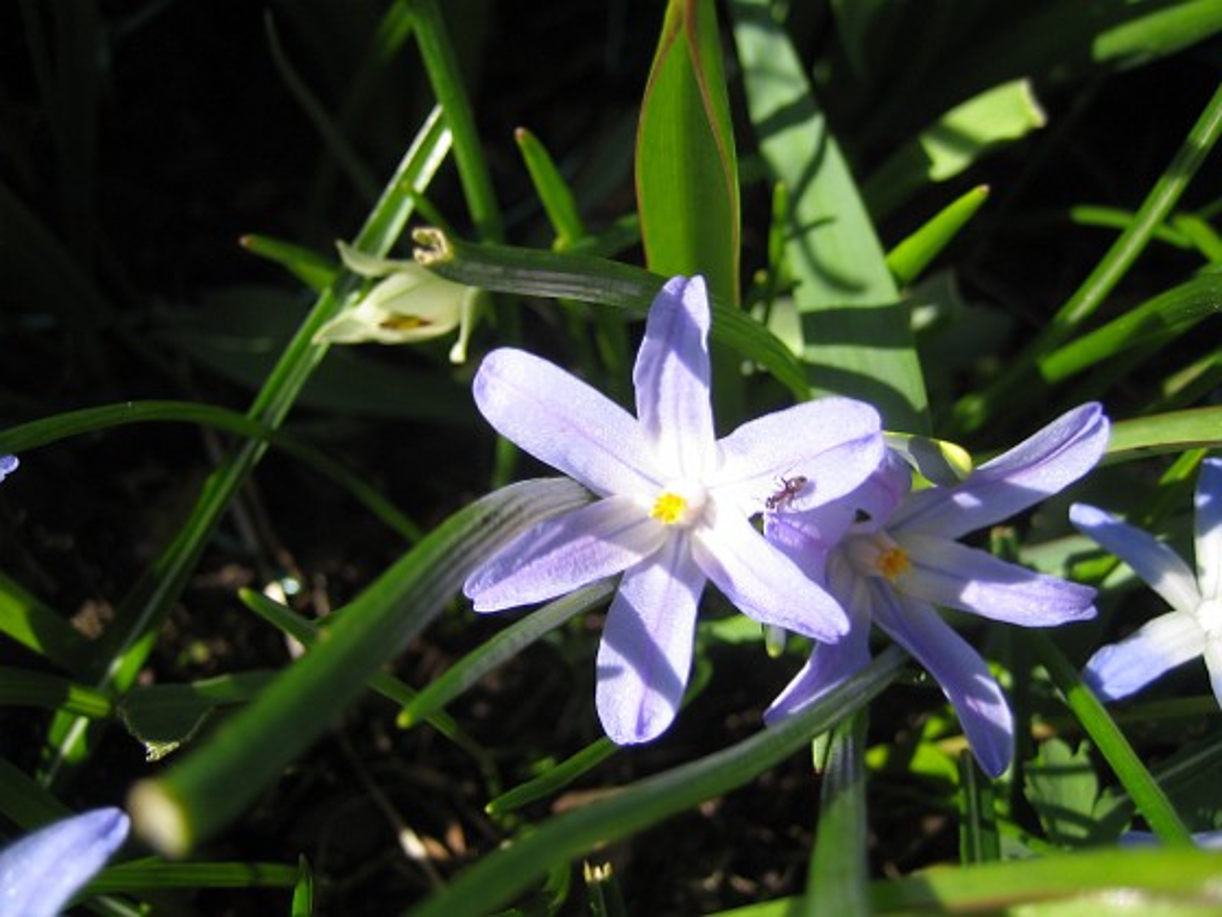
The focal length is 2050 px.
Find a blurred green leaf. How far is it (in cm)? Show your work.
Pixel: (334, 671)
Opposite edges: (147, 837), (566, 479)
Size in the image = √((566 − 147)² + (837 − 479)²) = 551 px
Actual size ≈ 3.7 cm
Distance from the camera = focal length × actual size ÷ size in the image = 2050 × 3.7 ÷ 551 = 13.8 cm
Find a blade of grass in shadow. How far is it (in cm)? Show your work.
Pixel: (243, 461)
Opposite edges: (46, 769), (439, 127)
Size in the image = √((439 − 46)² + (769 − 127)²) = 753 px
Actual size ≈ 7.6 cm
Distance from the camera = focal length × actual size ÷ size in the image = 2050 × 7.6 ÷ 753 = 20.7 cm
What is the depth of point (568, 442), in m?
0.17
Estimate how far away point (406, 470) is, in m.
0.26
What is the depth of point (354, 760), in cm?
23.5
